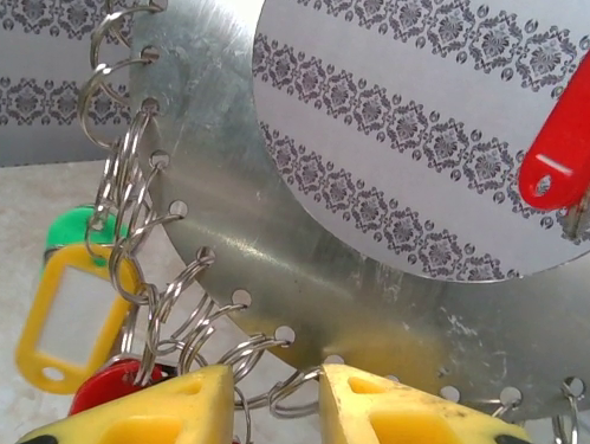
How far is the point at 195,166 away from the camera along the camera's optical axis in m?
0.096

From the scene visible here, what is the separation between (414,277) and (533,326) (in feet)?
0.078

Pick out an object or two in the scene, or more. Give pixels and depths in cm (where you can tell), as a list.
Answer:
- split ring [299, 392]
- red tag [101, 380]: 10.3 cm

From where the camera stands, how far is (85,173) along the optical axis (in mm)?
665

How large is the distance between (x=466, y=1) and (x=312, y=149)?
296mm

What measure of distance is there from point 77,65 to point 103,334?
680mm

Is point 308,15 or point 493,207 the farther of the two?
point 308,15

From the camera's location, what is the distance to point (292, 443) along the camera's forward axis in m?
0.387

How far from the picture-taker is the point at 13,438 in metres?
0.313

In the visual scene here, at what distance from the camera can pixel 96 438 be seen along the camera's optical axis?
0.064m

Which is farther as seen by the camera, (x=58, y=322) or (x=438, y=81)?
(x=438, y=81)

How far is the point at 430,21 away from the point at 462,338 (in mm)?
598

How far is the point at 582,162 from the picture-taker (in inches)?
4.61

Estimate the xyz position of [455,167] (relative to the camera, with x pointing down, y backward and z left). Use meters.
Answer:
(-0.071, -0.610, -0.208)

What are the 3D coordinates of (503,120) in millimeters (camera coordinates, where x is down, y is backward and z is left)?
(-123, -567, -251)

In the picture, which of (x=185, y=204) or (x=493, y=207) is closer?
(x=185, y=204)

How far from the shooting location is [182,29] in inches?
3.73

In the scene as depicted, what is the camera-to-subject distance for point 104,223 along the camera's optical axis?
0.337ft
